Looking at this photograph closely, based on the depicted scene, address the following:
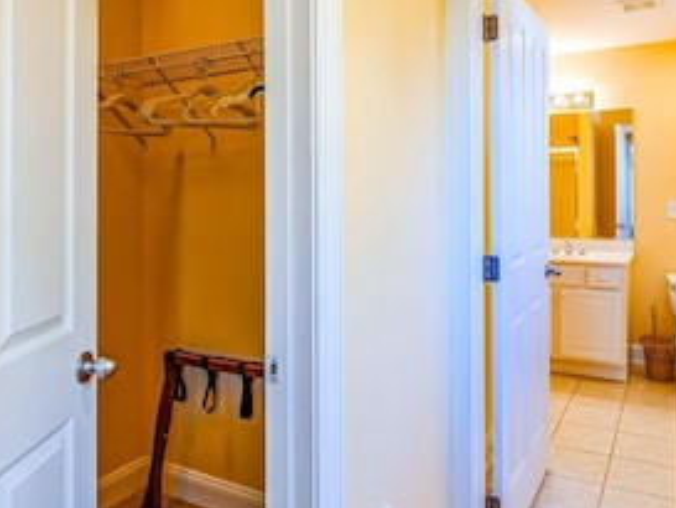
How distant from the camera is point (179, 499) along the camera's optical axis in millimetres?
2505

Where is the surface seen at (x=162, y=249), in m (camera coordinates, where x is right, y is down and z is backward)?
(-0.71, -0.05, -2.43)

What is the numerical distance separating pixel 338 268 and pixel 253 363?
105cm

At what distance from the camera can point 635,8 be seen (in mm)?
2774

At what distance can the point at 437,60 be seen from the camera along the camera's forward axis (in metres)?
1.62

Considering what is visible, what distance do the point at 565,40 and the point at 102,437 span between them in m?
3.50

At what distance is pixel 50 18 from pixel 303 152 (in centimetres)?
54

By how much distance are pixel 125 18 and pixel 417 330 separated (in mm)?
1817

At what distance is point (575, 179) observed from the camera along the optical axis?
3963 mm

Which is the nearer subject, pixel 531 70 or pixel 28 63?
pixel 28 63

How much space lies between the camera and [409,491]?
1.57m

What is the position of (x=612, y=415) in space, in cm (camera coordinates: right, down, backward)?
(165, 91, -309)

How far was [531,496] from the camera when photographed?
7.40 feet

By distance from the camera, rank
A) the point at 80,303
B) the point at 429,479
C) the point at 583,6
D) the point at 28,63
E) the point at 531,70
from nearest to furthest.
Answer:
the point at 28,63, the point at 80,303, the point at 429,479, the point at 531,70, the point at 583,6

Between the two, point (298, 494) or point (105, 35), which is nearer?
point (298, 494)

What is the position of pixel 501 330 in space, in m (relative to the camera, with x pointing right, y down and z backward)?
(0.58, 0.25, -1.83)

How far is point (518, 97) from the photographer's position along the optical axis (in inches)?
74.9

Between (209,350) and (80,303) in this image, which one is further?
(209,350)

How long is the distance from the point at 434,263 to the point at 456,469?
0.67m

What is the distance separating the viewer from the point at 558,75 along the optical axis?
12.6 feet

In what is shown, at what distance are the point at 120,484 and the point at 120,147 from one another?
139 centimetres

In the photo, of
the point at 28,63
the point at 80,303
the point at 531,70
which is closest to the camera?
the point at 28,63

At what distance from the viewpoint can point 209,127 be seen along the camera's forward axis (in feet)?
6.95
